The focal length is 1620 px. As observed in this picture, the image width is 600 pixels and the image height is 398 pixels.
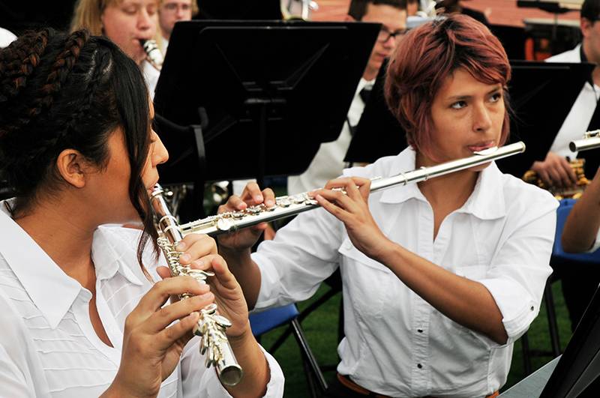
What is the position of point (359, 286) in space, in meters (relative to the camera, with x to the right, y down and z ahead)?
(0.15, 0.22, 4.04)

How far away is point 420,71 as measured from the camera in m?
4.06

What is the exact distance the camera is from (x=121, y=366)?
234 cm

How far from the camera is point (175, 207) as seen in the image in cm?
775

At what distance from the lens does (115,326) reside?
9.39 ft

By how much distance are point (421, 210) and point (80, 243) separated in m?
1.39

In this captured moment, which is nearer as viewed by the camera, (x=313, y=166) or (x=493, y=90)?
(x=493, y=90)

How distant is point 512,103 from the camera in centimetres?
592

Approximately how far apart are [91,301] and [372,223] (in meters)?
0.90

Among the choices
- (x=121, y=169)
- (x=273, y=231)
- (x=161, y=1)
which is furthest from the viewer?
(x=161, y=1)

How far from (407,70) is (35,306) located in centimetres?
174

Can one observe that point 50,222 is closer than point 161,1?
Yes

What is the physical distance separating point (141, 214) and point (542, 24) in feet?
39.2

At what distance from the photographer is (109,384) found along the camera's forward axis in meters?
2.67

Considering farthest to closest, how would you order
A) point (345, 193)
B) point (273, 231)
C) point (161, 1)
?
point (161, 1)
point (273, 231)
point (345, 193)

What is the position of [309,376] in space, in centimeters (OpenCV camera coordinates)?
(3, 64, 585)

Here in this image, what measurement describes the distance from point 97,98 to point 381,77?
2871 millimetres

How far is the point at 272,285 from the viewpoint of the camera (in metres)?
4.11

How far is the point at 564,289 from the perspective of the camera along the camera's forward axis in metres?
7.00

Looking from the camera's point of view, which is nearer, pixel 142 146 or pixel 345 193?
pixel 142 146

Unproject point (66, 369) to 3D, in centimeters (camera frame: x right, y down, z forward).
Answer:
(-38, 28, 263)

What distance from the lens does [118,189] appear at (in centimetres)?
279

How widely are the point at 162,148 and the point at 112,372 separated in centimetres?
47
